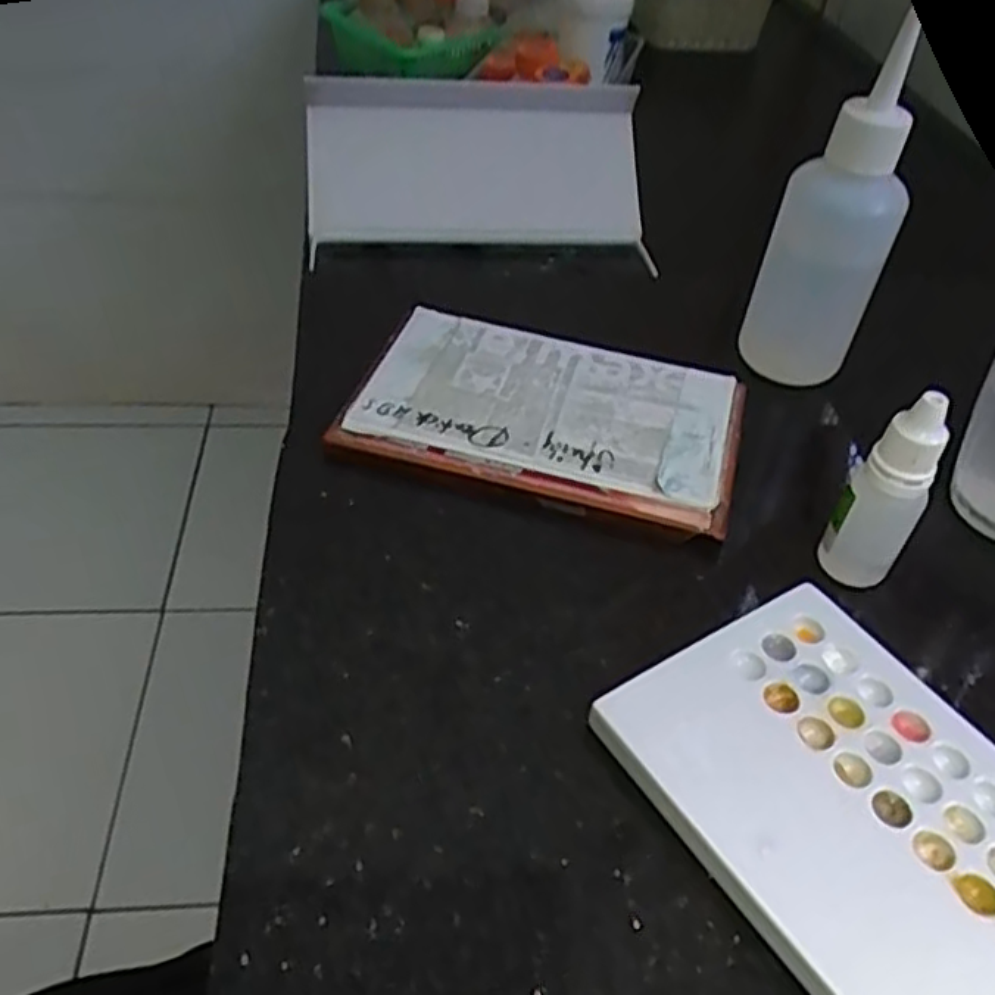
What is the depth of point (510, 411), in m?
0.350
